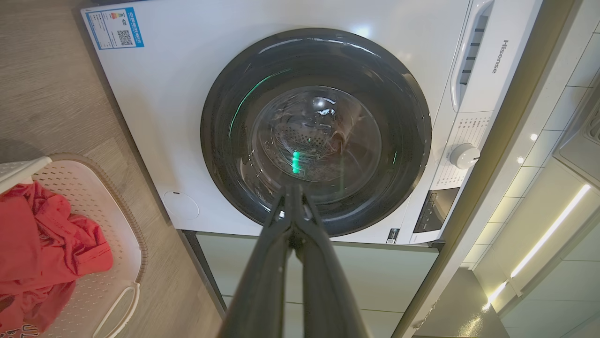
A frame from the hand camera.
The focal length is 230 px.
Prompt: Which is nearer in depth, the point at <234, 280> or the point at <216, 177>?
Response: The point at <216, 177>, it seems.

Prompt: Tell me the distance from the viewpoint to the point at <318, 118>. Measure in metres.
Response: 0.487 metres.

Prompt: Determine whether the point at <293, 172> is located at a distance greater than 0.3 metres from the camera. Return a boolean.
Response: true

Prompt: In this image, is the point at <435, 183> over 1 metre away from the camera? Return a boolean.
Response: false

Prompt: Depth-wise, how much farther is the point at <94, 109> than the point at <341, 61>? Measure in metres.
Response: Depth difference is 0.105 metres.

Prompt: how far between the point at <293, 172> and the point at <341, 61>
Measure in metres.
Response: They're about 0.285 metres apart.

Prompt: How far does the point at <318, 118> sit from the point at <234, 280>? Measure in metres.
Response: It's about 0.752 metres.

